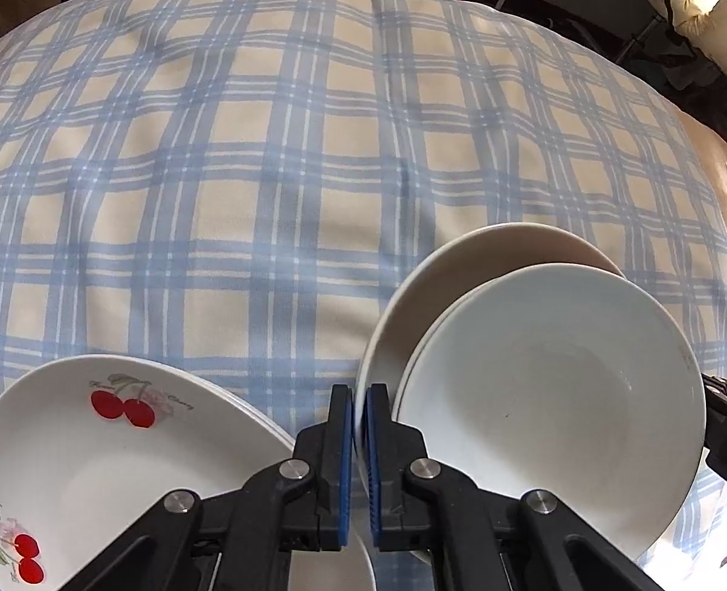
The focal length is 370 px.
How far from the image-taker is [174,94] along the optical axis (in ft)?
0.566

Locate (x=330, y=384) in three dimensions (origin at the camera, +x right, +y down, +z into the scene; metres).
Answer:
(-0.014, 0.037, 0.154)

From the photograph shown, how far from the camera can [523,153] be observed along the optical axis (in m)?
0.195

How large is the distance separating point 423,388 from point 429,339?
0.016m

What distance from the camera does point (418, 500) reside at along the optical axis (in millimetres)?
70

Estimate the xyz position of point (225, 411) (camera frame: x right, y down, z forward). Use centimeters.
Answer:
(-4.7, 3.9, 11.6)

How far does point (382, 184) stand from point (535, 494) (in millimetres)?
151

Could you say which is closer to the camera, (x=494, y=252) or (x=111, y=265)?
(x=494, y=252)

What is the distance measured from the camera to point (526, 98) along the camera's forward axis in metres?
0.213

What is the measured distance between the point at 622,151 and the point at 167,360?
1.075 ft

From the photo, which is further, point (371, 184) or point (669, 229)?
point (669, 229)

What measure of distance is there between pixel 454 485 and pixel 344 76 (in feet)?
0.705

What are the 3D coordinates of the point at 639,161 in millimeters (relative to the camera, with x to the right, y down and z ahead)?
(222, -108, 225)

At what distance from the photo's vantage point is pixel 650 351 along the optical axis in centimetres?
11.1

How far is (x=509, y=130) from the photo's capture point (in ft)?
0.646

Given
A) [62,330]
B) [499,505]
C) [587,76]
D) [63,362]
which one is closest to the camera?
[499,505]

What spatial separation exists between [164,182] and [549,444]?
20.3 centimetres

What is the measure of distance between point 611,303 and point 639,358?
0.091 feet

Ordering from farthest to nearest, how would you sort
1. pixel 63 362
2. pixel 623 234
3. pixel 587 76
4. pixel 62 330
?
1. pixel 587 76
2. pixel 623 234
3. pixel 62 330
4. pixel 63 362

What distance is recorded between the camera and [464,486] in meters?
0.070

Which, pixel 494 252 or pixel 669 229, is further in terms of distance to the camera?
pixel 669 229

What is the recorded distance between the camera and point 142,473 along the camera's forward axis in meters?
0.125

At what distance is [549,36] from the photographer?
0.262 m
